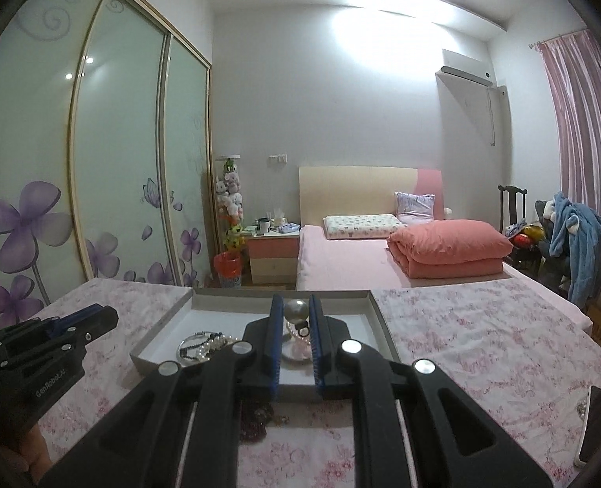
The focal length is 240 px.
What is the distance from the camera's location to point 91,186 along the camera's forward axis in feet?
2.615

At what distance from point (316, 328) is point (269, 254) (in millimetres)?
2032

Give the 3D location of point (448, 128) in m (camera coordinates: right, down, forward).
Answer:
(1.613, -1.246, 2.051)

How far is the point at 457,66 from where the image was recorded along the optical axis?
169.7 centimetres

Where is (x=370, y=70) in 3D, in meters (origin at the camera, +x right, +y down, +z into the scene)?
(0.730, -1.778, 1.933)

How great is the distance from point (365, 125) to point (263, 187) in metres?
1.184

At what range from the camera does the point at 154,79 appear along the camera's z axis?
3.751ft

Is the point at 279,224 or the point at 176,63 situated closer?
the point at 176,63

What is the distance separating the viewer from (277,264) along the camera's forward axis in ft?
6.967

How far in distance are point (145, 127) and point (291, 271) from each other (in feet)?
5.410

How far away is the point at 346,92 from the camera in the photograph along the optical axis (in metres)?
2.015

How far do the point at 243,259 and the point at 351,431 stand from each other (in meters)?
2.157

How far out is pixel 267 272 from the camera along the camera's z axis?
2151 mm

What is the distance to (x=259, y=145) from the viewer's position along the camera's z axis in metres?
2.183

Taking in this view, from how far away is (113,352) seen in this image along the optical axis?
0.260 meters

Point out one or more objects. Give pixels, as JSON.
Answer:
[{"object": "phone", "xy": [596, 426]}, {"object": "white pearl bracelet", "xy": [215, 346]}, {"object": "dark red bead string", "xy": [254, 422]}]

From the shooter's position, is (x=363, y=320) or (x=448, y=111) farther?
(x=448, y=111)

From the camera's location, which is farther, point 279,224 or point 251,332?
point 279,224
